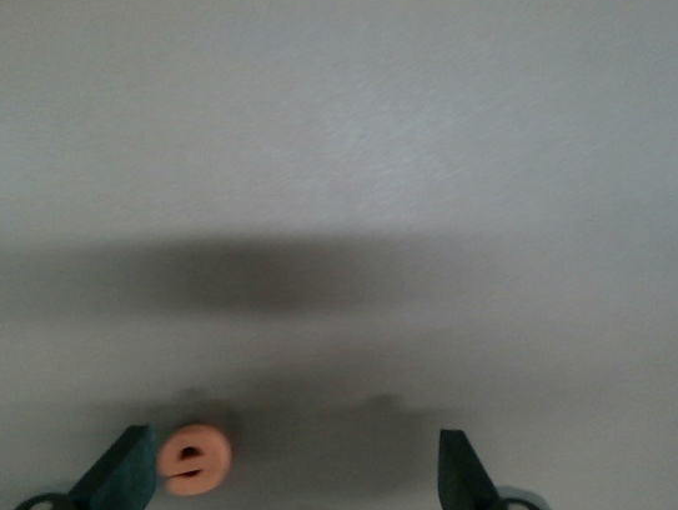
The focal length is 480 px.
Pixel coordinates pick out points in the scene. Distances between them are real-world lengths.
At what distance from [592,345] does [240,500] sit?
0.509ft

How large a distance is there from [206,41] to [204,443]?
152 mm

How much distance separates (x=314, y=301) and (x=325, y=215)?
1.33 inches

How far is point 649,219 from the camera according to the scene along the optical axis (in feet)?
0.617

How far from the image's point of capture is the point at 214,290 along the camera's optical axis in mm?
187

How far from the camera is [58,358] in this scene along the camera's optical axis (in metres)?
0.188

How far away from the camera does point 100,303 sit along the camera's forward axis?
0.186m

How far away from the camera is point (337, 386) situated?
0.627ft

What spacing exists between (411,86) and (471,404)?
0.413ft

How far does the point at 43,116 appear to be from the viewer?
18.0cm

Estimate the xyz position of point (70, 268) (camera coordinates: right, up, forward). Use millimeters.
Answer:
(-104, -5, 185)

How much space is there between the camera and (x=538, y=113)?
18.4 centimetres

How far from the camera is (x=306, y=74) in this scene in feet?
0.593

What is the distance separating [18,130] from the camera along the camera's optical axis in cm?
18.0

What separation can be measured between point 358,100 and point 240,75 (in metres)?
0.045

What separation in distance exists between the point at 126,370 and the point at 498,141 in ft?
0.557

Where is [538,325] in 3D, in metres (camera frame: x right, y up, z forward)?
(0.079, -0.028, 0.190)

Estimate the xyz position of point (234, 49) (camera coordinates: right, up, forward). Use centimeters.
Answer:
(-3.9, 7.6, 18.0)
